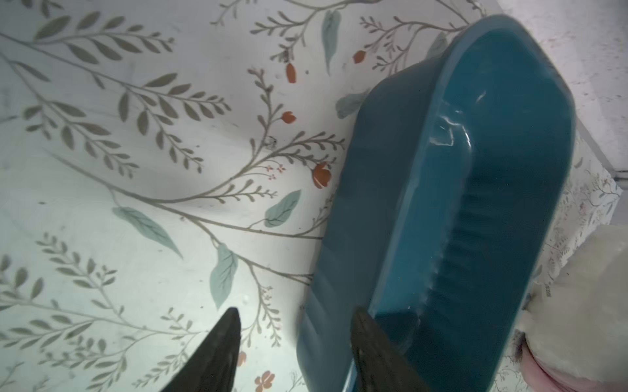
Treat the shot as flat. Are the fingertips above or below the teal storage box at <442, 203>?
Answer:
In the shot, the fingertips are below the teal storage box at <442, 203>.
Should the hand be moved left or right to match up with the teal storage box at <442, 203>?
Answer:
Right for the teal storage box at <442, 203>.
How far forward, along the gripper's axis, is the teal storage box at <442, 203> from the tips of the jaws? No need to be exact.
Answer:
About 5in, forward only.
